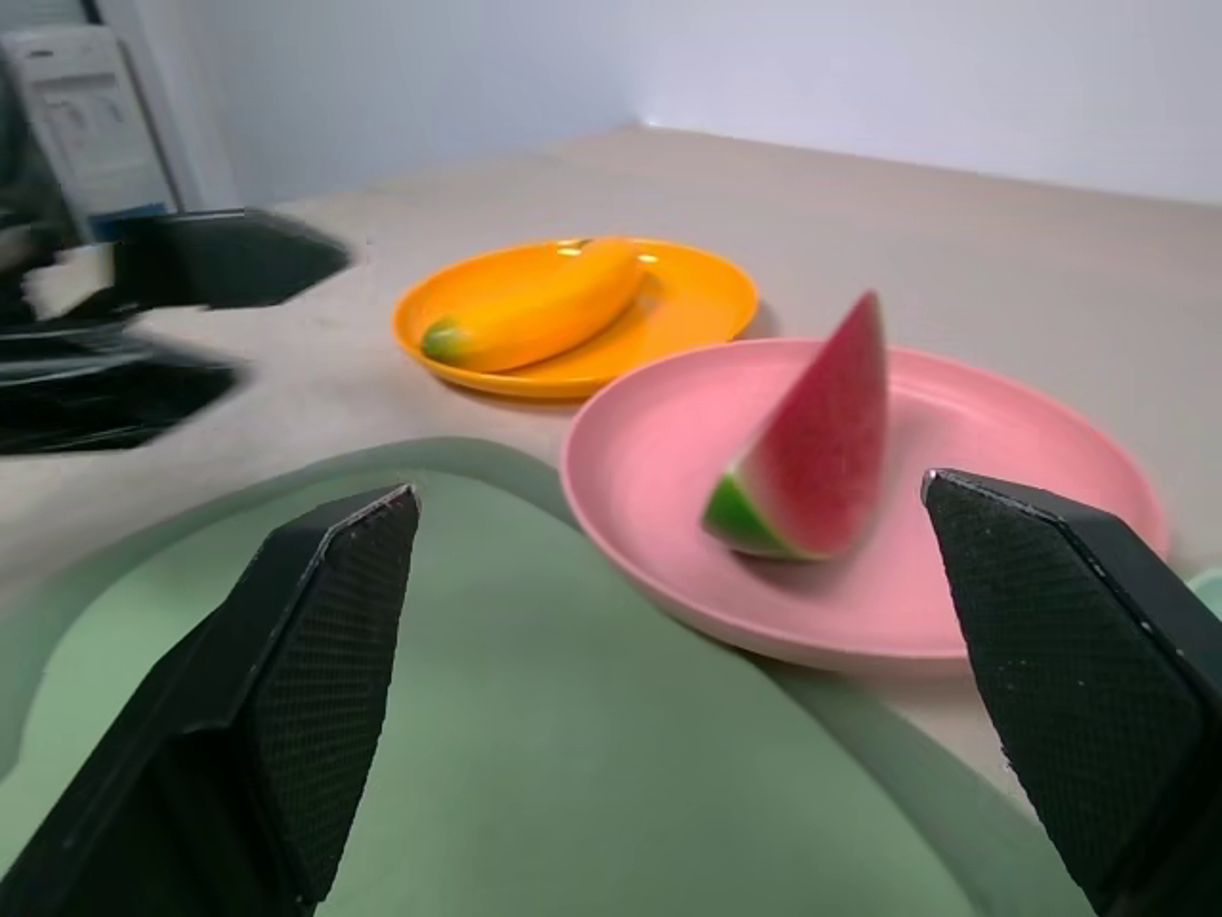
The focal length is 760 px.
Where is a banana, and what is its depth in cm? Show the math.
Pixel: (541, 319)
Edge pixels: (524, 289), (555, 354)
Apparent size = √((555 - 524)² + (354 - 289)²) = 72 px
True size ≈ 3.7 cm
Distance from the camera = focal length · true size / apparent size = 760 · 3.7 / 72 = 39.1 cm
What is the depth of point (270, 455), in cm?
33.8
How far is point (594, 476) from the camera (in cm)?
27.4
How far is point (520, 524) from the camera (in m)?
0.28
